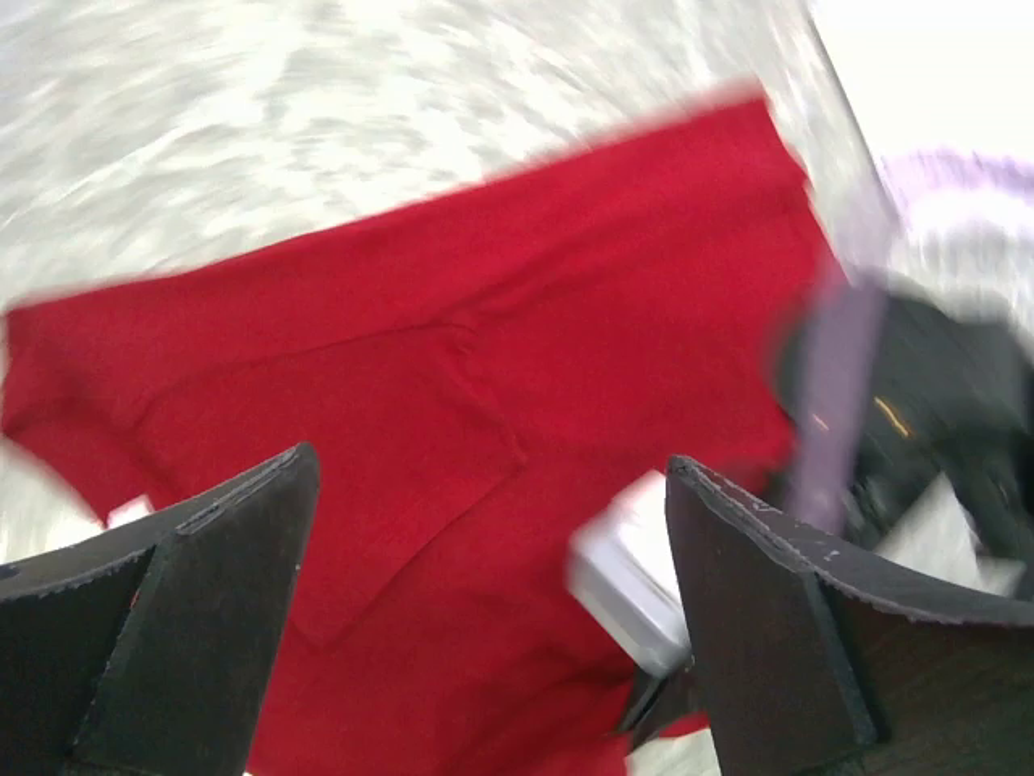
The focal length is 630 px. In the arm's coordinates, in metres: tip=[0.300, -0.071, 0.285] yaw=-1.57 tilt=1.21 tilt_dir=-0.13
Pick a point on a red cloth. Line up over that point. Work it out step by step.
Red cloth: pixel (490, 351)
Where the gripper would land: (370, 543)
Error right in the picture ≈ 0.073 m
Error up in the picture ≈ 0.135 m
Picture right, in the arm's axes = (cos(yaw), sin(yaw)) = (cos(-1.57), sin(-1.57)) = (0.001, -1.000)
Picture up, in the arm's axes = (-sin(yaw), cos(yaw)) = (1.000, 0.001)
Move = error right × picture right + error up × picture up = 0.073 × (0.001, -1.000) + 0.135 × (1.000, 0.001) = (0.135, -0.073) m
New position = tip + move = (0.300, -0.071) + (0.135, -0.073) = (0.435, -0.144) m
Distance to move = √(0.135² + (-0.073)²) = 0.153 m
Lined up to begin with (within 0.02 m)? 0.153 ≥ 0.02, so no
